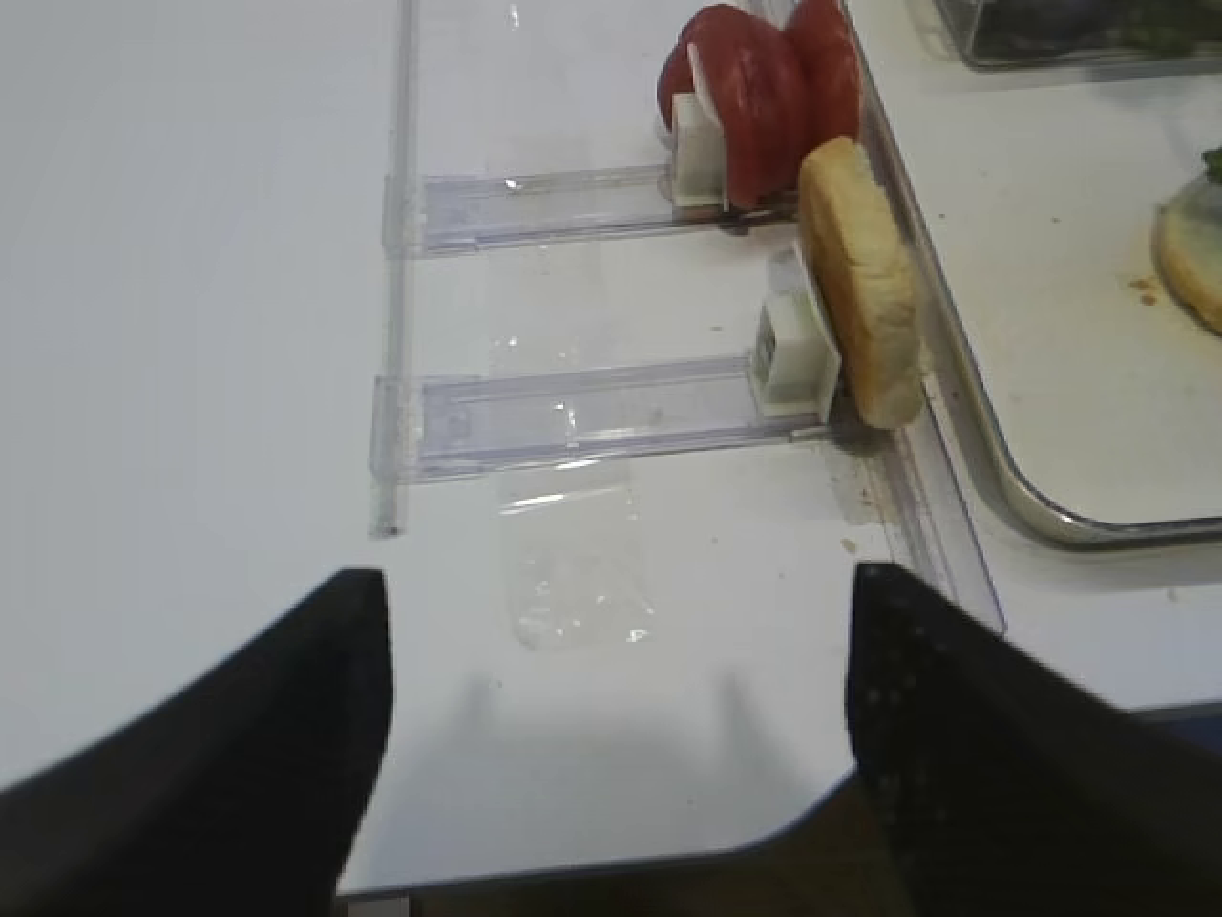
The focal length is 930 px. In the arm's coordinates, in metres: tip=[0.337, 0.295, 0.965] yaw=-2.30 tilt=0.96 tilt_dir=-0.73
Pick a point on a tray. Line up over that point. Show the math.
Tray: at (1041, 505)
Where the gripper would land: (617, 839)
Error right in the image ~ 0.127 m
Error up in the image ~ 0.087 m
Image right, in the arm's axes = (cos(yaw), sin(yaw)) = (cos(-2.30), sin(-2.30)) = (-0.666, -0.746)
Image up, in the arm's axes = (-sin(yaw), cos(yaw)) = (0.746, -0.666)
Move = error right * image right + error up * image up = 0.127 * (-0.666, -0.746) + 0.087 * (0.746, -0.666) = (-0.020, -0.153) m
Target = tip + move = (0.337, 0.295) + (-0.020, -0.153) = (0.317, 0.142) m
Distance to move = sqrt((-0.020)**2 + (-0.153)**2) = 0.154 m
Already lined up (within 0.02 m)? 0.154 >= 0.02, so no
